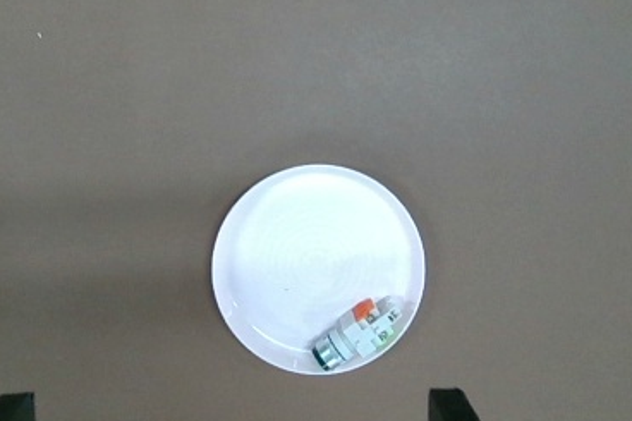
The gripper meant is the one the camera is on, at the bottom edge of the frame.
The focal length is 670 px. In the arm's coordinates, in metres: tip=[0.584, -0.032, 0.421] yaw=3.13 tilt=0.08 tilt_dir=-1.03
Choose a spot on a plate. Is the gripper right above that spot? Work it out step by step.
Plate: at (291, 263)
Going straight down, the gripper lands at: (279, 204)
Error right in the image ≈ 0.009 m
Error up in the image ≈ -0.053 m
Image right, in the arm's axes = (cos(yaw), sin(yaw)) = (cos(3.13), sin(3.13)) = (-1.000, 0.012)
Image up, in the arm's axes = (-sin(yaw), cos(yaw)) = (-0.012, -1.000)
Move = error right * image right + error up * image up = 0.009 * (-1.000, 0.012) + (-0.053) * (-0.012, -1.000) = (-0.008, 0.053) m
Goal = tip + move = (0.584, -0.032) + (-0.008, 0.053) = (0.576, 0.021) m
Length of the move = sqrt((-0.008)^2 + 0.053^2) = 0.054 m
Lined up (within 0.02 m)? 0.054 >= 0.02, so no
